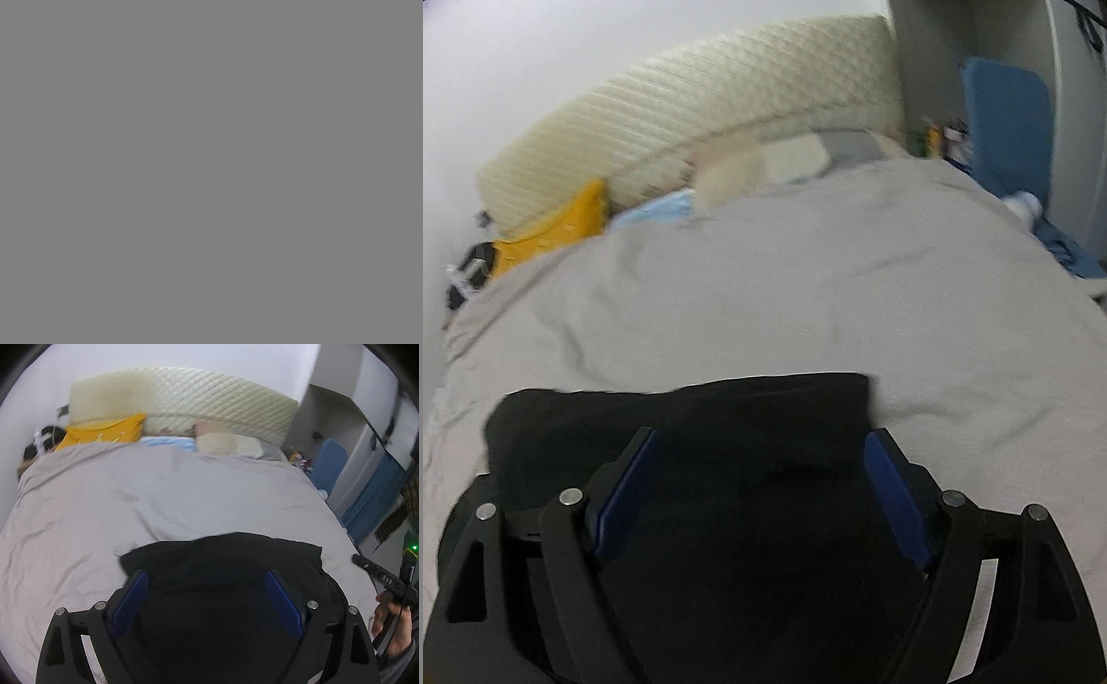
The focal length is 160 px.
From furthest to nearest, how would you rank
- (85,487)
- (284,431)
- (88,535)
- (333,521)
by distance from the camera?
(284,431) > (333,521) > (85,487) > (88,535)

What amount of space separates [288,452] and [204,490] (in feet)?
3.64

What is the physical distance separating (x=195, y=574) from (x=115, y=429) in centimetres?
95.5

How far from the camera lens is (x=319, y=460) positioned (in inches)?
33.04

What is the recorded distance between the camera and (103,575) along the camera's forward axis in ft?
1.05

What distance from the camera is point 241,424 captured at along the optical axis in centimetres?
99.0

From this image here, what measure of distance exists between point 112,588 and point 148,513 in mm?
241

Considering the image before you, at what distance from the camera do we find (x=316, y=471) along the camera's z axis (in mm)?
903

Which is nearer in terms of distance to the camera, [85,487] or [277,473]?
[85,487]

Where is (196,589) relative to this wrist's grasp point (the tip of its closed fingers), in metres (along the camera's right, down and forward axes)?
(-0.021, 0.086, 0.165)

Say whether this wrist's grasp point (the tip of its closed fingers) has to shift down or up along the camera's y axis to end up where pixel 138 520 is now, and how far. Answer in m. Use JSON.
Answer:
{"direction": "up", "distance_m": 0.054}

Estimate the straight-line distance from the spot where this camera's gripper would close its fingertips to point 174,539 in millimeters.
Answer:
303

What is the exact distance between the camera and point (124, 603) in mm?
75

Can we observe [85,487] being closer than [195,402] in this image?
Yes

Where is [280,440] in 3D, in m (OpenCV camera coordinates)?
(0.619, -0.732, 1.121)

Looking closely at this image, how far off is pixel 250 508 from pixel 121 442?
729 mm

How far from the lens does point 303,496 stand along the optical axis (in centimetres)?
72.8

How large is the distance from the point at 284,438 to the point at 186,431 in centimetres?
82.5

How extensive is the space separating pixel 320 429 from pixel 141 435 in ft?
5.15

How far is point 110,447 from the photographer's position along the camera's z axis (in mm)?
643

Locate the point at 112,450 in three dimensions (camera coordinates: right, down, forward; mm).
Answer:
(-486, -390, 645)

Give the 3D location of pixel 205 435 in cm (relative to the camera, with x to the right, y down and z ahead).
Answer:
(-1.5, -55.9, 86.7)

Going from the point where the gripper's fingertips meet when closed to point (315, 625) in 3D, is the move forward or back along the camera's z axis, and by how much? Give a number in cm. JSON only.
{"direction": "back", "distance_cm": 7.8}

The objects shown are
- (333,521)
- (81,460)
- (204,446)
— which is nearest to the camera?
(81,460)

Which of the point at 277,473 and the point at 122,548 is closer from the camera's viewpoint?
the point at 122,548

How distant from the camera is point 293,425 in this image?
3.388 feet

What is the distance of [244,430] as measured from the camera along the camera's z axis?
3.370ft
